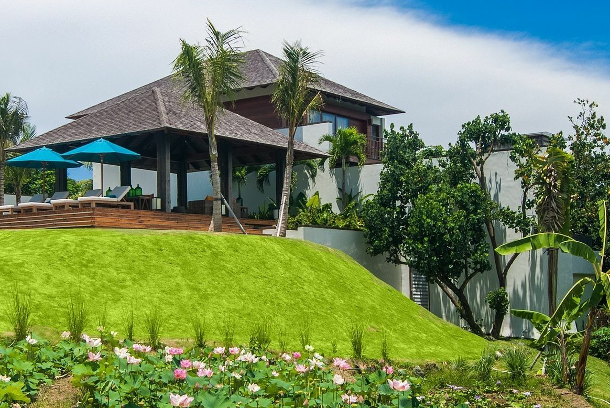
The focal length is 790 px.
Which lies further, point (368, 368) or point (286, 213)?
point (286, 213)

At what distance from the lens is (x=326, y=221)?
93.7 ft

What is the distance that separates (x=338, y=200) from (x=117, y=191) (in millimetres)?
9766

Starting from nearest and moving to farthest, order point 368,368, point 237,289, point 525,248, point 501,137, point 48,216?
1. point 368,368
2. point 525,248
3. point 237,289
4. point 48,216
5. point 501,137

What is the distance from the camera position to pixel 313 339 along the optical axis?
15.6 metres

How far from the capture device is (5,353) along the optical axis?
25.8 feet

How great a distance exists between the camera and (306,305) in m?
17.5

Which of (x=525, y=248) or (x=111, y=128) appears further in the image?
(x=111, y=128)

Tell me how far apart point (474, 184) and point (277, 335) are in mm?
14139

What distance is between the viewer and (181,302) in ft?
51.3

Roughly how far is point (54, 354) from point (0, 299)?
561 centimetres

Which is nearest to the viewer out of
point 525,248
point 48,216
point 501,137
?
point 525,248

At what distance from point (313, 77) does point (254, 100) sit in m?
9.89

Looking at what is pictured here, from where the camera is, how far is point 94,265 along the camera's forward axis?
1633 cm

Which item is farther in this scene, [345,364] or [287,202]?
[287,202]

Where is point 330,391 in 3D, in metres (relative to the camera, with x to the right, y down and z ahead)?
(0.24, 1.74, 7.32)

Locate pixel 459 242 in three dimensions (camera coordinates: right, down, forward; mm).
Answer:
(5026, 1271, 26311)

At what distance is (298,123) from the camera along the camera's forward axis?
28304 mm

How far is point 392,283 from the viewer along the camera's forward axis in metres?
28.5

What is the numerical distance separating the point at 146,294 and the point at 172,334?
5.96 feet

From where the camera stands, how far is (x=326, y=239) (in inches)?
1051

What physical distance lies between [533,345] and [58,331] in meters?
8.09

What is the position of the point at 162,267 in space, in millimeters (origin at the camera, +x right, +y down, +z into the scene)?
(-3111, 1391, 17059)
